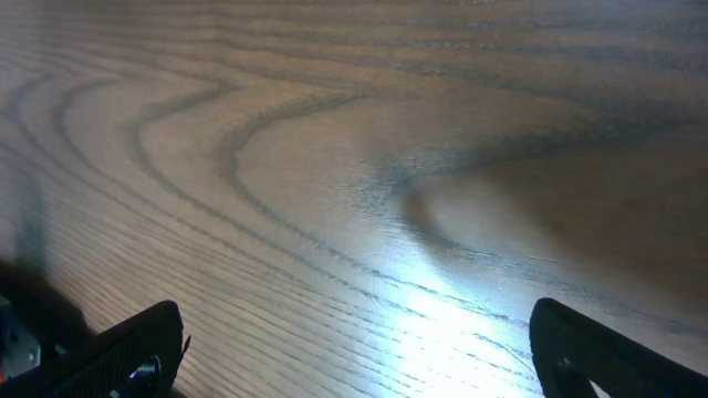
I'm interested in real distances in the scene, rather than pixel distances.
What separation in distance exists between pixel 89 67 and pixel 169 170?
12.7cm

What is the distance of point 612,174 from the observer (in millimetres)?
120

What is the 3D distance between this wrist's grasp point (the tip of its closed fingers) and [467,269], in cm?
6.8

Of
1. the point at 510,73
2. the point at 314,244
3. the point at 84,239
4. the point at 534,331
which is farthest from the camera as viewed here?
the point at 84,239

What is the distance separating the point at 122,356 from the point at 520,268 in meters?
0.127

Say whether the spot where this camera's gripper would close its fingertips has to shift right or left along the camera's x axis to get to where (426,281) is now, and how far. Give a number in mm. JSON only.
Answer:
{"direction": "right", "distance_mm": 32}

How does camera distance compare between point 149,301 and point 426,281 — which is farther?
point 149,301

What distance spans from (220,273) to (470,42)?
0.179 meters

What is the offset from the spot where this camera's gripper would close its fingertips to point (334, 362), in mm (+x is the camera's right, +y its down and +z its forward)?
(-8, 46, 82)

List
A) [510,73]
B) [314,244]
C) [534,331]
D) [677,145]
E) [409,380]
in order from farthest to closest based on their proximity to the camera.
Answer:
[314,244] > [409,380] > [510,73] > [677,145] > [534,331]

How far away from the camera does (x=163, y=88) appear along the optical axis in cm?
23.3

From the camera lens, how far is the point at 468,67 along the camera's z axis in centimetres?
14.1

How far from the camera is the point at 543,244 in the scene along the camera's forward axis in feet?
0.428

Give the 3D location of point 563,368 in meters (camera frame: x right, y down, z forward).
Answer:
(0.047, 0.038, 0.078)

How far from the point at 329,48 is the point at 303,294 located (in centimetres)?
12.3

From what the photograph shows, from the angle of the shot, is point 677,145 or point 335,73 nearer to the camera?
point 677,145

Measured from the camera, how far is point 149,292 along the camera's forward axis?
0.248 m

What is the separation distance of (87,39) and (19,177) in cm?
17.0

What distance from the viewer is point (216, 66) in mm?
209

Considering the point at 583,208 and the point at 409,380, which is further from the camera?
the point at 409,380

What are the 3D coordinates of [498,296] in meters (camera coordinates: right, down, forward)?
(0.057, 0.039, 0.139)

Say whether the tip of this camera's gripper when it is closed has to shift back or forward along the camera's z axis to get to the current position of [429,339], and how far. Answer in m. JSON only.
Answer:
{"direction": "forward", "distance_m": 0.058}

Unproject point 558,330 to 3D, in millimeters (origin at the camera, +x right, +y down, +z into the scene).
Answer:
(47, 30, 80)

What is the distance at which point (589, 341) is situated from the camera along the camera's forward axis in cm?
7.1

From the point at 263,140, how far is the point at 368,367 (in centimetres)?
12.6

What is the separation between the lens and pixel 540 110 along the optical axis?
0.129 m

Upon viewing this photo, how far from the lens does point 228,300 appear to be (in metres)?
0.211
